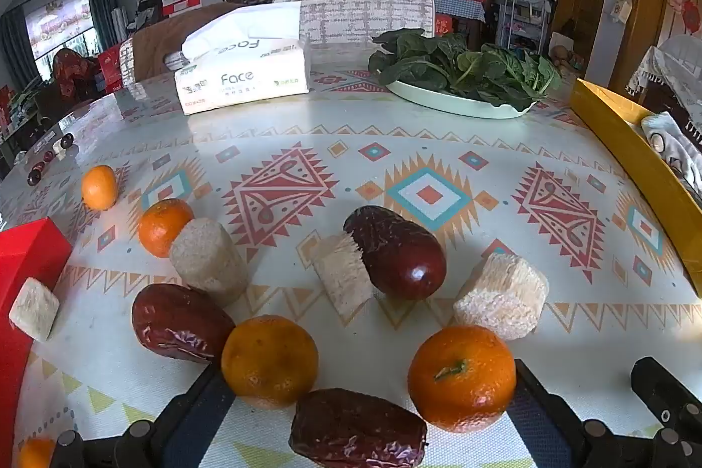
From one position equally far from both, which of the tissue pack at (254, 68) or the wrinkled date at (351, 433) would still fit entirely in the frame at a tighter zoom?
the wrinkled date
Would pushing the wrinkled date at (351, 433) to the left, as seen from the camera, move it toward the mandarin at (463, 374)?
no
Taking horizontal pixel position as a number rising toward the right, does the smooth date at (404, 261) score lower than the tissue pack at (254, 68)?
no
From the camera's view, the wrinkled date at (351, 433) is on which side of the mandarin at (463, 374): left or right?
left
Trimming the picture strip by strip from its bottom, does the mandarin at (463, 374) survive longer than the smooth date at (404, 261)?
no
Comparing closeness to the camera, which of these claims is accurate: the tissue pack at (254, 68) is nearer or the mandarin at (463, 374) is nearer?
the mandarin is nearer
